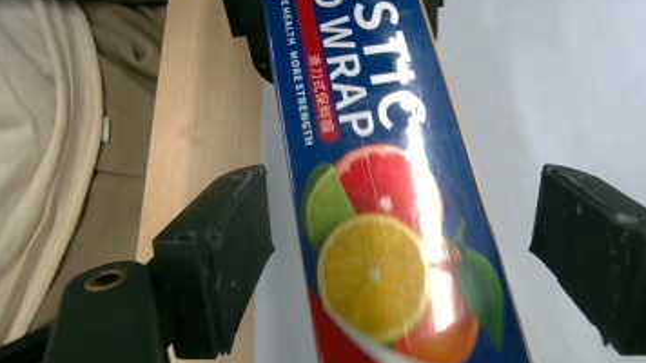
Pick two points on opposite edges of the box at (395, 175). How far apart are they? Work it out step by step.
Real span ≈ 4.7 cm
Edges: (294, 193), (469, 163)
Span in the image = √((469 - 294)² + (193 - 163)²) = 178 px
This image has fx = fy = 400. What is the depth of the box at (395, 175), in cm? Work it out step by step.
Depth = focal length × real span / span in the image = 400 × 4.7 / 178 = 10.6 cm
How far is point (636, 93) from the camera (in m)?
0.231
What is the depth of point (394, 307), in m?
0.093
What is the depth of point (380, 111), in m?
0.111
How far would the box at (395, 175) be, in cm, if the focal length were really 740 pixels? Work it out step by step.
Depth = focal length × real span / span in the image = 740 × 4.7 / 178 = 19.5 cm
